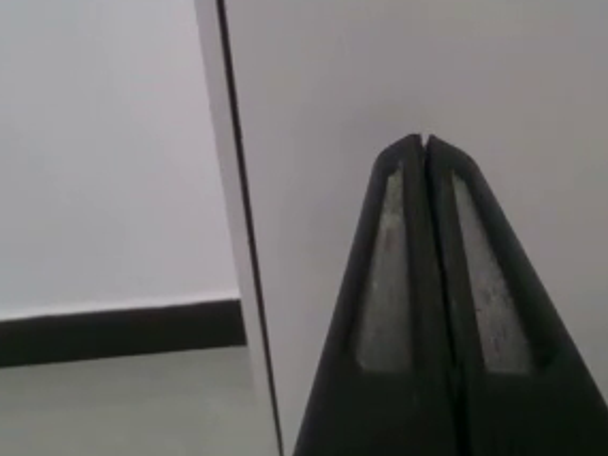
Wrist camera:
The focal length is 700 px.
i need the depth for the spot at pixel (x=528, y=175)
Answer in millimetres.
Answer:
The spot at pixel (x=528, y=175) appears at a camera distance of 340 millimetres.
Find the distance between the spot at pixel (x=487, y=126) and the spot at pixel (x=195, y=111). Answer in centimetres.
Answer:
The real-world distance between the spot at pixel (x=487, y=126) and the spot at pixel (x=195, y=111) is approximately 33.5 centimetres.
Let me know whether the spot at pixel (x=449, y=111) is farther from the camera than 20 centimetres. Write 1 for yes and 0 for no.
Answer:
1
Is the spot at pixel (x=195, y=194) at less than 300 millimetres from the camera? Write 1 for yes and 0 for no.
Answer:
0
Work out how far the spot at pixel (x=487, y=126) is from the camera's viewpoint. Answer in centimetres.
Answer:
The spot at pixel (x=487, y=126) appears at a camera distance of 31.8 centimetres.
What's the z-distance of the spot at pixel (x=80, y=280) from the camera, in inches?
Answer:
The spot at pixel (x=80, y=280) appears at a camera distance of 28.1 inches.
